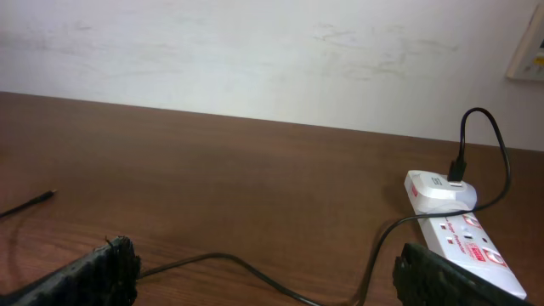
Tell me which way, left or right, the TCP should go for the white adapter at (457, 239). Tell me briefly. Right, judging by the image.
How far forward is the white adapter at (457, 239), measured from the fingertips along where the gripper points, in cm? Tell me briefly. Still 16.3 centimetres.
